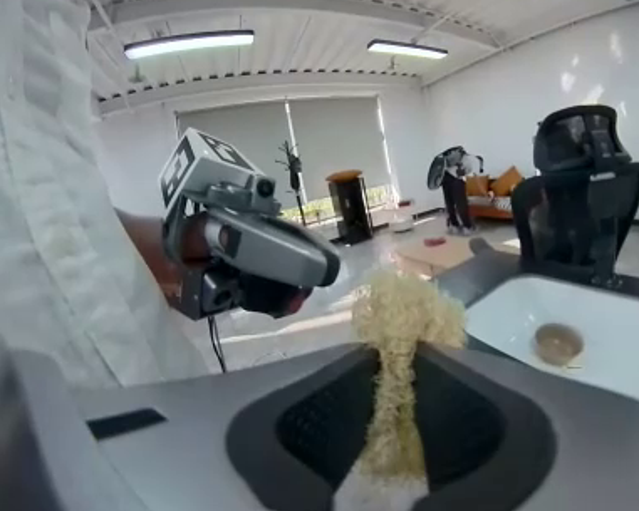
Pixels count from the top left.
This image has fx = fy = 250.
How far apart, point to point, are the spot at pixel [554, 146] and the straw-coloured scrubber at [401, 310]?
78.0 centimeters.
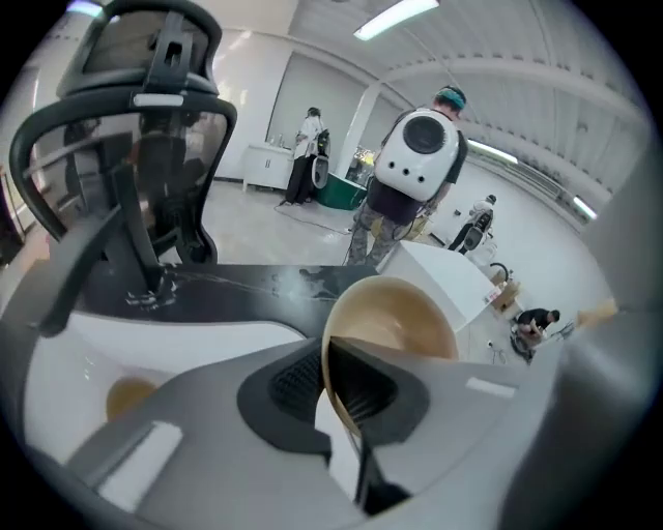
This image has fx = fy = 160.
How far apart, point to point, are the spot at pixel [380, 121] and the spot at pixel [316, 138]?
204.5 centimeters.
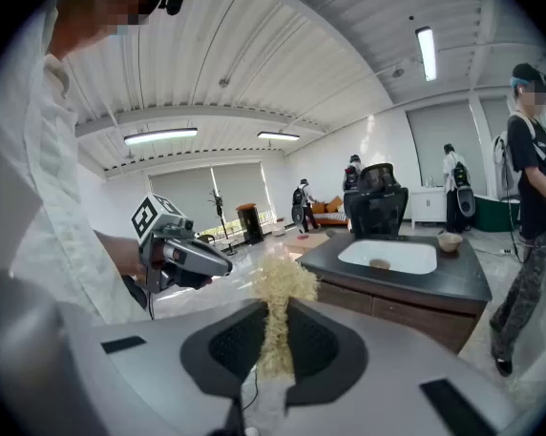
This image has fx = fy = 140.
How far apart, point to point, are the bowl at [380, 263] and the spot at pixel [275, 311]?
78.1 centimeters.
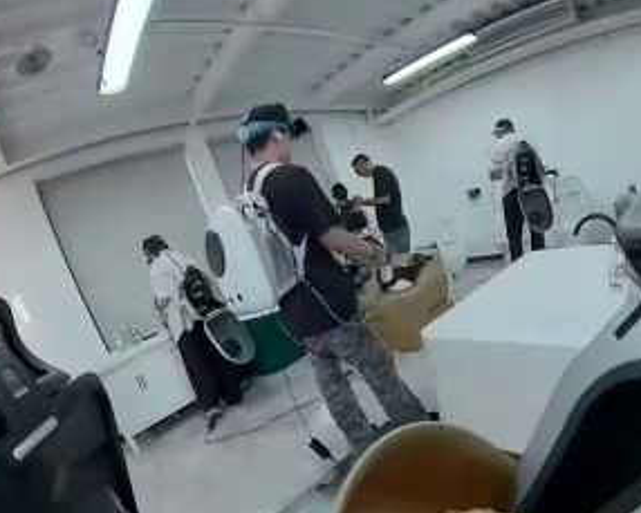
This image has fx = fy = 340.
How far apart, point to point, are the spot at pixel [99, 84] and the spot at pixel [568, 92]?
442.6 centimeters.
